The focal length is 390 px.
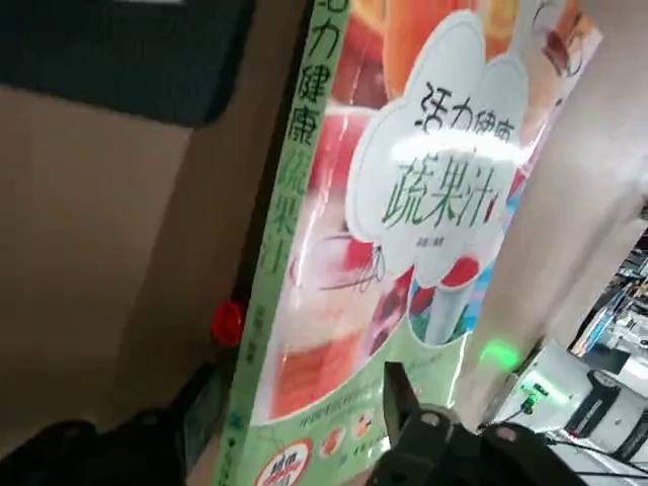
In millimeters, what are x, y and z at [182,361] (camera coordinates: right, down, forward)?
(-51, 41, 141)

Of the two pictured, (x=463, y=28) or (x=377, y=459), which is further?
(x=377, y=459)

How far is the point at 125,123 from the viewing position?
0.297ft

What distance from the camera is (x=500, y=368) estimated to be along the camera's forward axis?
62.6 centimetres

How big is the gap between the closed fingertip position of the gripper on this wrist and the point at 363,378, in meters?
0.034

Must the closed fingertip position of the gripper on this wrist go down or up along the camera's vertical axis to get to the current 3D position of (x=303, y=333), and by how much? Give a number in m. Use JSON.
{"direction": "up", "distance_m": 0.022}

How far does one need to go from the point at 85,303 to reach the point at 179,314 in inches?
1.19

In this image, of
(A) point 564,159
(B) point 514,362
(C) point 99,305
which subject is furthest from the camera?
(B) point 514,362

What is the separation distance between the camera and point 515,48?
16.0cm

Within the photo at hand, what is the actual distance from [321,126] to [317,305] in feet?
0.196

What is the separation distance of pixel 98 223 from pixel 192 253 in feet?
0.097

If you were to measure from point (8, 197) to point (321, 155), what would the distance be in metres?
0.073

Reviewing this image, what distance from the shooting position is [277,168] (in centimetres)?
12.7

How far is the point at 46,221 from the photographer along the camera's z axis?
90 millimetres

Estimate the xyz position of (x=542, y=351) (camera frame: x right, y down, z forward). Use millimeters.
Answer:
(425, 203, 766)

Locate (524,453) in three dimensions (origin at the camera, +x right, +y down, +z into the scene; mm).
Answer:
(46, 47, 89)

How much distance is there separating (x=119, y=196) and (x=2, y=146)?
2.5 centimetres

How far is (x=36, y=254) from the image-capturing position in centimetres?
9.2

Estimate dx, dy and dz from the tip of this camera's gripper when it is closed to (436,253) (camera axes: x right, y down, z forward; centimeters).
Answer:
(6.0, -4.8, 2.8)

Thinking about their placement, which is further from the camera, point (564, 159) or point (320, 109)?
point (564, 159)

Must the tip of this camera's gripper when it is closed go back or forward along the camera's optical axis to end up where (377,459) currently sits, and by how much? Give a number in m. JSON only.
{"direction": "forward", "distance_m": 0.061}

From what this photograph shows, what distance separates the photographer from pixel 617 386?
2.338 feet

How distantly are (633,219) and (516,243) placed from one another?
721 millimetres

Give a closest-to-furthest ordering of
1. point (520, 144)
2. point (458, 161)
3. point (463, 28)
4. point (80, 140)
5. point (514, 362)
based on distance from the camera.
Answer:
point (80, 140), point (463, 28), point (458, 161), point (520, 144), point (514, 362)

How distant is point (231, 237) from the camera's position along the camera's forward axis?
12.8cm

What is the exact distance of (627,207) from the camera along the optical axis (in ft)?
2.335
